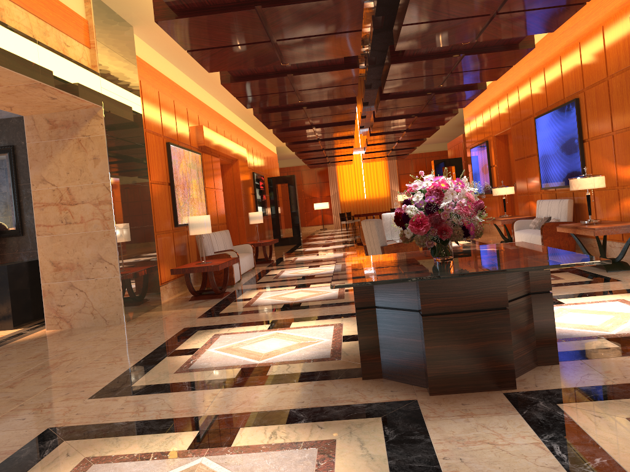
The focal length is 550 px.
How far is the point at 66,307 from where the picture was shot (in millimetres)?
6899

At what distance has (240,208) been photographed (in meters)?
14.7

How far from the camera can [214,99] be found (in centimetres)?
1342

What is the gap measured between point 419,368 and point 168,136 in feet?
23.6

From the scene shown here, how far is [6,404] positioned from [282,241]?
15600mm

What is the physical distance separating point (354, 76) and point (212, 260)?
12.4 ft

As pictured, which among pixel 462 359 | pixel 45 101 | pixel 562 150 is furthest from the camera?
pixel 562 150

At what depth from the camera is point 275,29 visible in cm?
622

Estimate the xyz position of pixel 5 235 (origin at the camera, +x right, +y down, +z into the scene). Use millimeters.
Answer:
(-4533, 306, 7994)

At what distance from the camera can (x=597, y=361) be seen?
143 inches

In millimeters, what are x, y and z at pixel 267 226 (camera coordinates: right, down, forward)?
(-1697, 442, 19656)

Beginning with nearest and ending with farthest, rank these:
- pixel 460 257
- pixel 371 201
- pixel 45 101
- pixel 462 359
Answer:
pixel 462 359 → pixel 460 257 → pixel 45 101 → pixel 371 201

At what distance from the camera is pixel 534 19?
6.82 m

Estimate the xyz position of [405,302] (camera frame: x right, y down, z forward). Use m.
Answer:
(0.58, 0.57, 3.51)

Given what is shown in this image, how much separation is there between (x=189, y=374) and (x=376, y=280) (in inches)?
76.5

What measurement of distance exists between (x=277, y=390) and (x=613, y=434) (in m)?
2.01

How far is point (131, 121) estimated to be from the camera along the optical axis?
7.72m

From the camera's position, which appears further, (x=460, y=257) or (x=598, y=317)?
(x=598, y=317)

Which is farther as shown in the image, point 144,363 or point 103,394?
point 144,363

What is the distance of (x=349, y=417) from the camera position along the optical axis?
3.09 meters

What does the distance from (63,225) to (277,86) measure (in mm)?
4041

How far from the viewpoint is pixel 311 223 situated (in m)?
31.1

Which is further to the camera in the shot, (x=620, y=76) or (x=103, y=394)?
(x=620, y=76)
